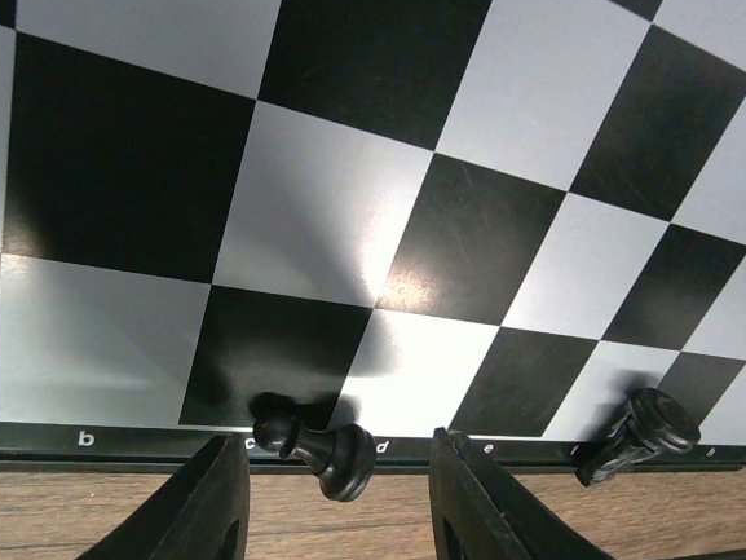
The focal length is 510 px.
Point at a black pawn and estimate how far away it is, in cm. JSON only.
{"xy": [339, 454], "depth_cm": 10.1}
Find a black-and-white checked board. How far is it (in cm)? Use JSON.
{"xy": [407, 198], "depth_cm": 9.1}
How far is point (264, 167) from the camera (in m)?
0.081
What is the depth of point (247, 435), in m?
0.106
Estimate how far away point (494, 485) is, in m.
0.069
